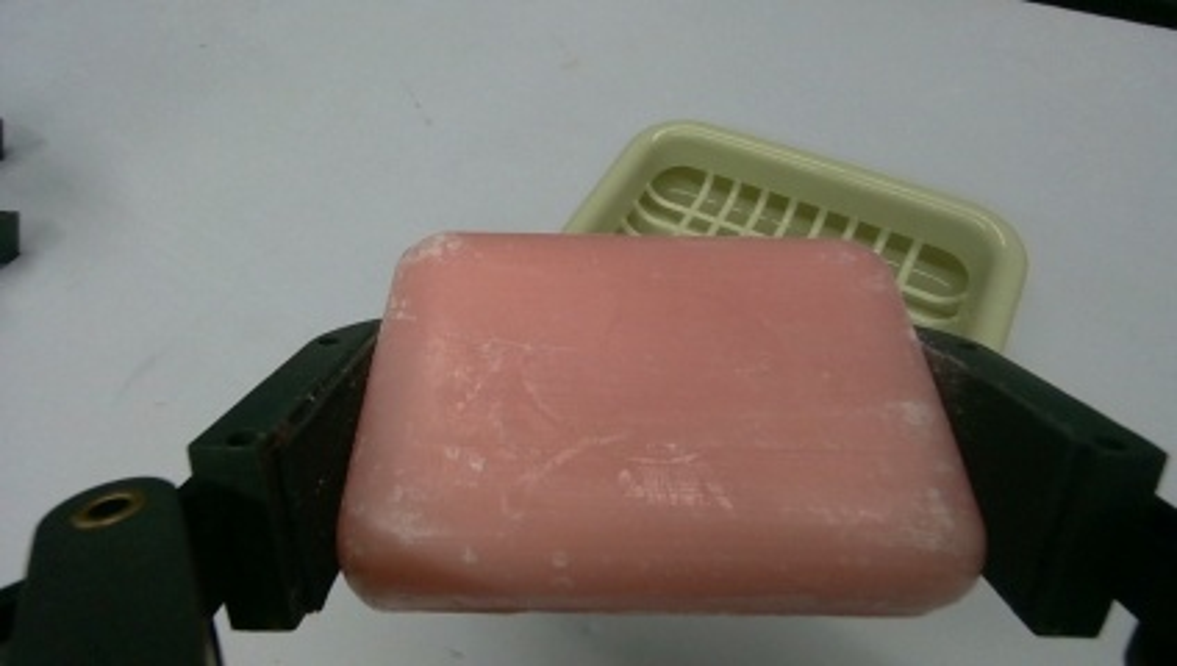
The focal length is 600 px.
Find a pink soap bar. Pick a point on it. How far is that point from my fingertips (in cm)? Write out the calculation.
Where the fingertips would meet: pixel (634, 379), depth ≈ 11.2 cm
Pink soap bar: pixel (656, 437), depth ≈ 7.3 cm
Forward = object depth - fingertip depth = 7.3 - 11.2 = -3.9 cm
Right of the fingertips ≈ -0.1 cm
Down from the fingertips ≈ 0.4 cm
Distance = √(forward² + right² + down²) = √((-3.9)² + (-0.1)² + 0.4²) = 3.9 cm
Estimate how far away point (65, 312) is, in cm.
23.4
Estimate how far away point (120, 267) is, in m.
0.244
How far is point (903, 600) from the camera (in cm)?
6.8
